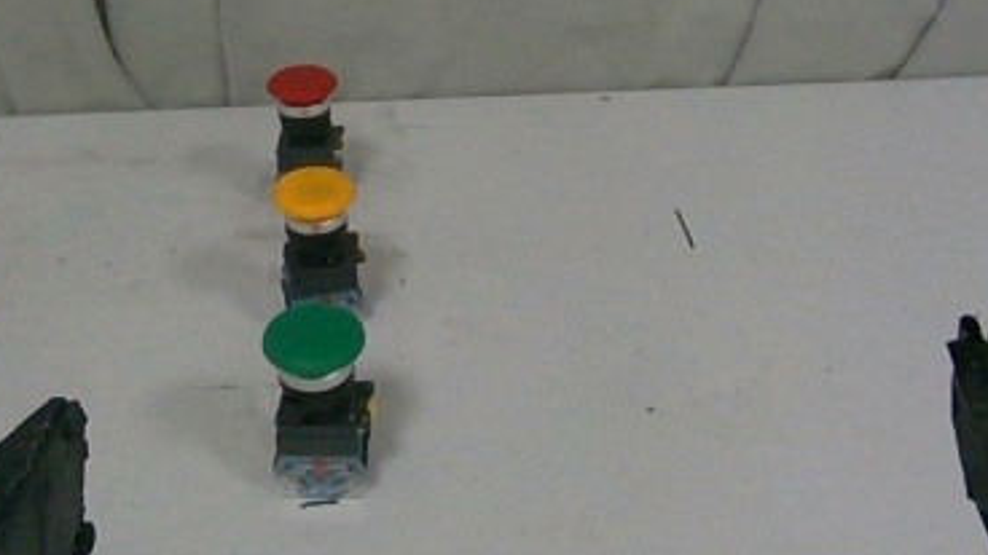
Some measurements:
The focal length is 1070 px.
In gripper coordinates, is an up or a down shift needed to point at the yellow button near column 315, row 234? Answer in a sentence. In the end effector's frame, pointing straight at the yellow button near column 315, row 234 requires the gripper to move down.
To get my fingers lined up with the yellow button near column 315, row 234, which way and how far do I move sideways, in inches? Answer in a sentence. Measured sideways from the fingers, the position of the yellow button near column 315, row 234 is 1.7 in left.
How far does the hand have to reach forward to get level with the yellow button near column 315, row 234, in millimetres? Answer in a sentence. To be level with the yellow button near column 315, row 234, the gripper must still advance 325 mm.
